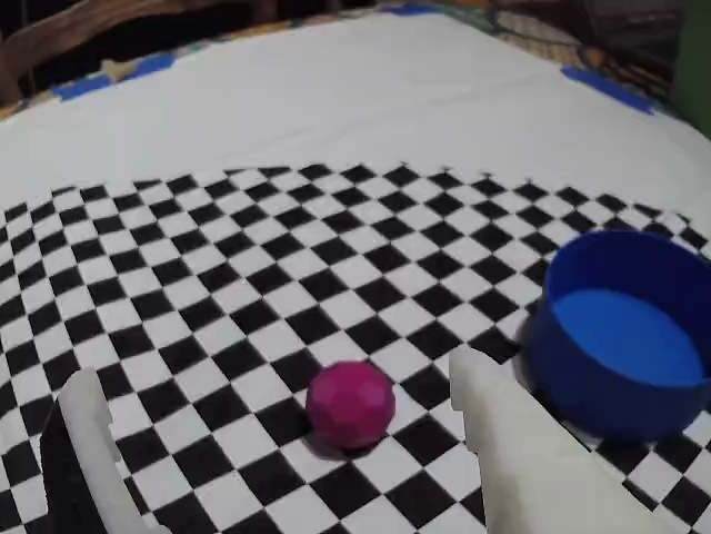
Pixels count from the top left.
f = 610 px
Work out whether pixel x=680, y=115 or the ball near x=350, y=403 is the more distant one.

Pixel x=680, y=115

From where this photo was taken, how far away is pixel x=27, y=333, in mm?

258mm

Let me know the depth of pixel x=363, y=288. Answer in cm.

30.7cm

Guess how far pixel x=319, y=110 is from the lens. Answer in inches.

18.7in

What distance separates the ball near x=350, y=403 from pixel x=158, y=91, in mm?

406mm

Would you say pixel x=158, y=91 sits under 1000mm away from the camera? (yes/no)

Yes

